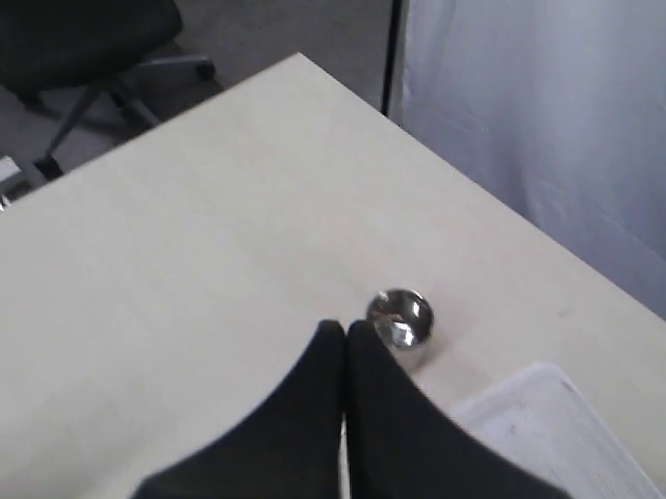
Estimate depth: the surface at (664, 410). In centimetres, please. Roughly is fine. 50 centimetres
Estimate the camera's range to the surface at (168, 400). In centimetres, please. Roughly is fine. 52 centimetres
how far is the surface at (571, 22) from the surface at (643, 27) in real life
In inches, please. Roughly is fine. 4 inches
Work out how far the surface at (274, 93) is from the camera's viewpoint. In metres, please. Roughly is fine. 0.76 metres
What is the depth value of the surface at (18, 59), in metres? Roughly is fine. 1.19 metres
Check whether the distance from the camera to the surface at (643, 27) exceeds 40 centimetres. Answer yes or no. Yes
